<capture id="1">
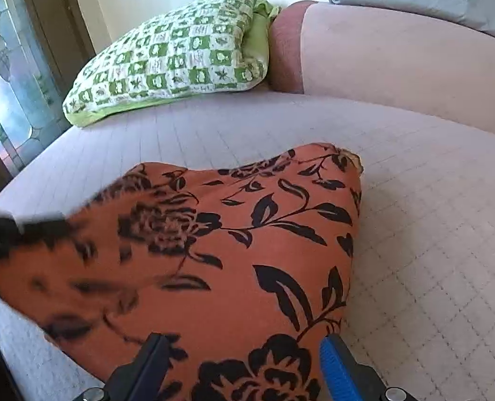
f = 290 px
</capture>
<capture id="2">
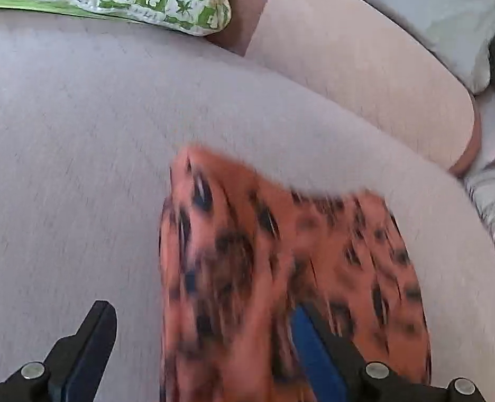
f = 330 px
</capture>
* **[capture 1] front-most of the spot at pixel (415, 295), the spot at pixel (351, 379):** spot at pixel (351, 379)
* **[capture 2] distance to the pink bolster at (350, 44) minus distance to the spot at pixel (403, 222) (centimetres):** 15.9
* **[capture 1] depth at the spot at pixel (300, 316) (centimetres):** 13.9
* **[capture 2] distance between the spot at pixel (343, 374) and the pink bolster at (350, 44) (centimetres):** 66.5
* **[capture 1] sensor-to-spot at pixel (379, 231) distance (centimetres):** 24.8
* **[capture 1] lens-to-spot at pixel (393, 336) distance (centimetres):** 17.2
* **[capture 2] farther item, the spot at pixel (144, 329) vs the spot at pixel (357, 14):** spot at pixel (357, 14)
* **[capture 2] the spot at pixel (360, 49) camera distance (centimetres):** 60.6
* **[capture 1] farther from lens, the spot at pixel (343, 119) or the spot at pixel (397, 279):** spot at pixel (343, 119)
